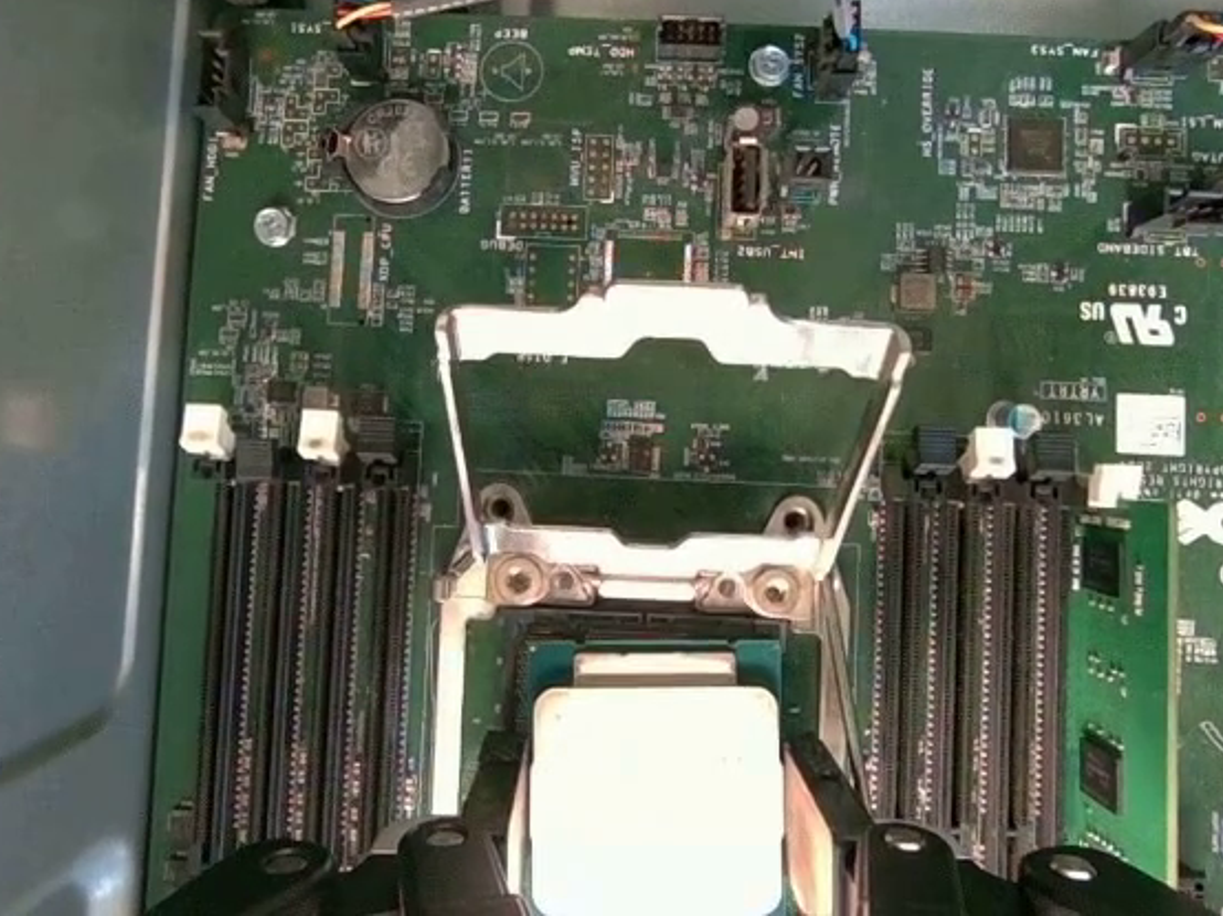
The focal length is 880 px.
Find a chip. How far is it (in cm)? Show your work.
Position in the image: (1032, 133)
Edge pixels: (1036, 115), (1036, 173)
Size in pixels = 173 - 115 = 58 px
True size ~ 1.1 cm
Depth = focal length * true size / size in pixels = 880 * 1.1 / 58 = 16.7 cm
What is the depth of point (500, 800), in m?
0.120
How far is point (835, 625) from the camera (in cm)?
15.8
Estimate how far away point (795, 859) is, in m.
0.135
